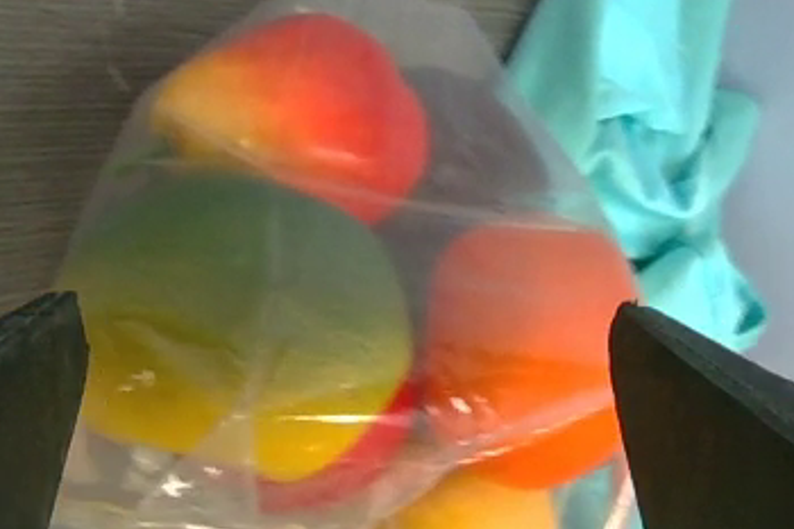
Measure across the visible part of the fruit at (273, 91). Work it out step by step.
Real span ~ 6.5 cm
Opposite edges: (187, 61), (427, 146)
Span in the image = sqrt((427 - 187)**2 + (146 - 61)**2) = 255 px
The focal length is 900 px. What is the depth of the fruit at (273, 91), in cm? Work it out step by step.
Depth = focal length * real span / span in the image = 900 * 6.5 / 255 = 22.9 cm
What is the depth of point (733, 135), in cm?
53.6
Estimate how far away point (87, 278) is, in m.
0.168
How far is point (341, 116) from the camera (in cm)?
21.7
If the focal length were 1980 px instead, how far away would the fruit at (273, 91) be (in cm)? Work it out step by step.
Depth = focal length * real span / span in the image = 1980 * 6.5 / 255 = 50.5 cm
